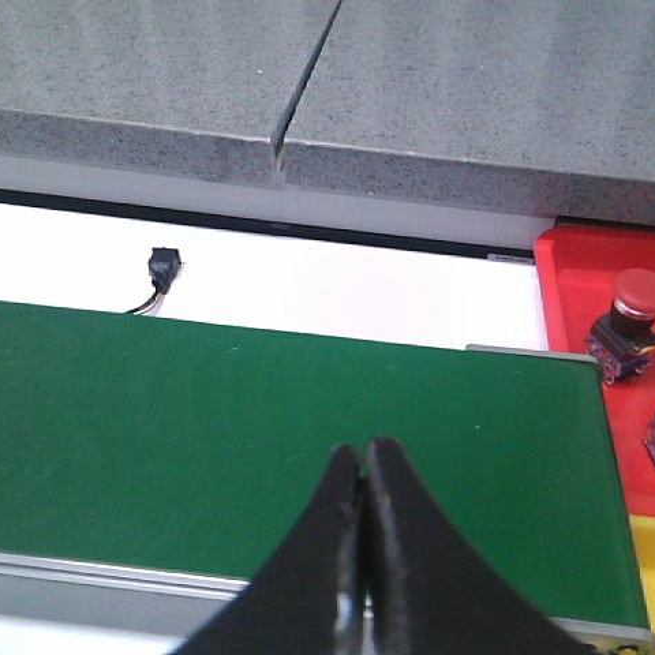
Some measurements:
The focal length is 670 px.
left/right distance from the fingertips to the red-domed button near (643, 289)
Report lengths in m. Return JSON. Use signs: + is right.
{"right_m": 0.173}
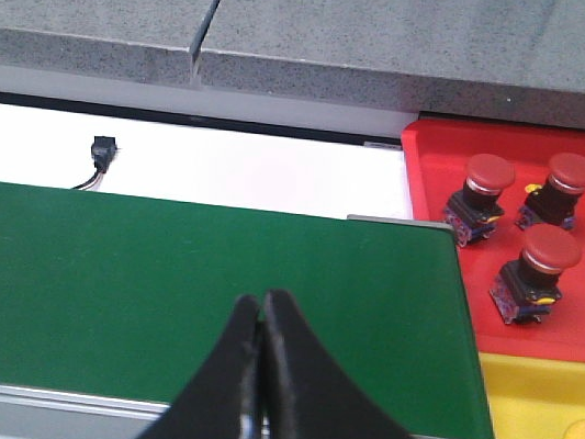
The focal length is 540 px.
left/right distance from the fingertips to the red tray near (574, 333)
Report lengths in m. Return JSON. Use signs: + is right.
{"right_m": 0.232}
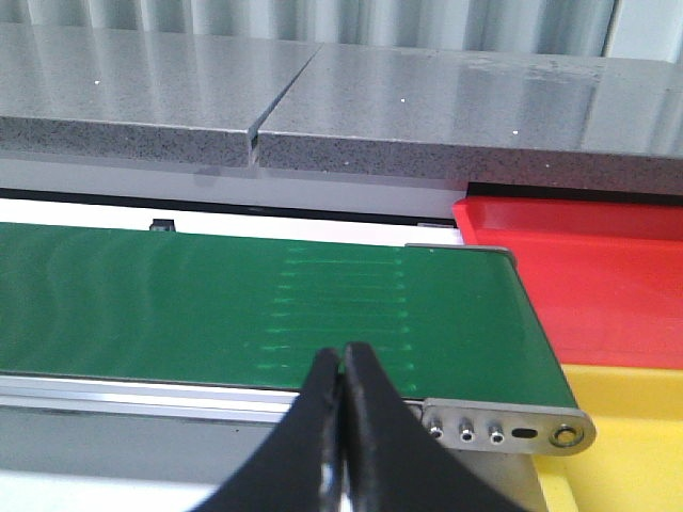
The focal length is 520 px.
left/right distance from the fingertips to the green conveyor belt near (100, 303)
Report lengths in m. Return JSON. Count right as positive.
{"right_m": -0.142}
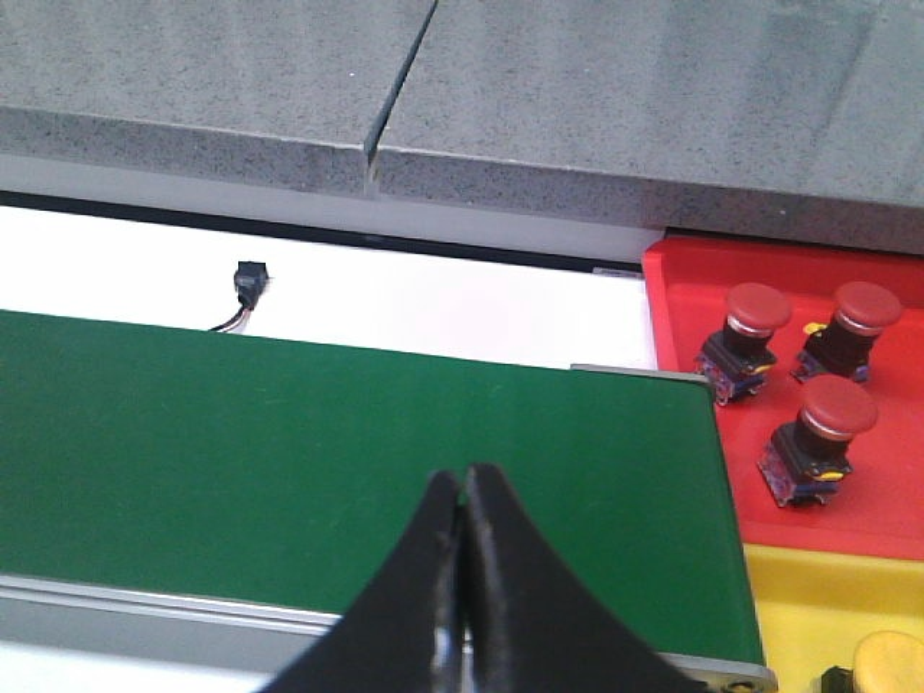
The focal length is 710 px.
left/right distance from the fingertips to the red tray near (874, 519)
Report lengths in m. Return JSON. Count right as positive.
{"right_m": 0.232}
